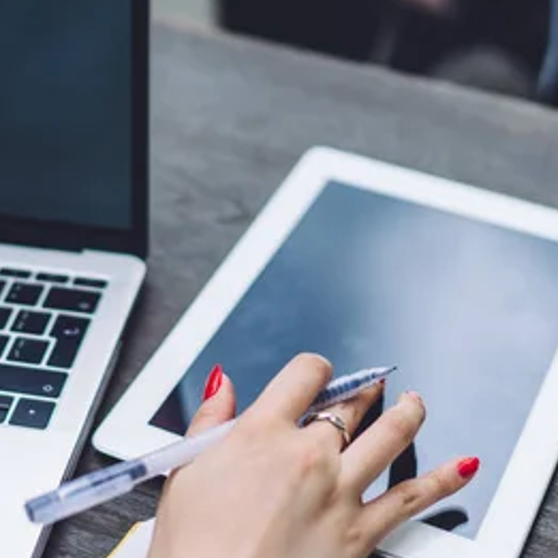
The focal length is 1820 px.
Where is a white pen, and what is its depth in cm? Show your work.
Location: (169, 458)
Endpoints: (28, 514), (396, 368)
Size in the image = sqrt((396 - 28)**2 + (514 - 368)**2) = 396 px
Physical size ~ 15.3 cm
Distance from the camera = focal length * physical size / size in the image = 1820 * 15.3 / 396 = 70.3 cm
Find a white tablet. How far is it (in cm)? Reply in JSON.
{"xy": [420, 317], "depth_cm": 79.8}
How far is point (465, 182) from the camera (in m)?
0.897
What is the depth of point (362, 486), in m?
0.702
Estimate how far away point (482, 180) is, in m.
0.899
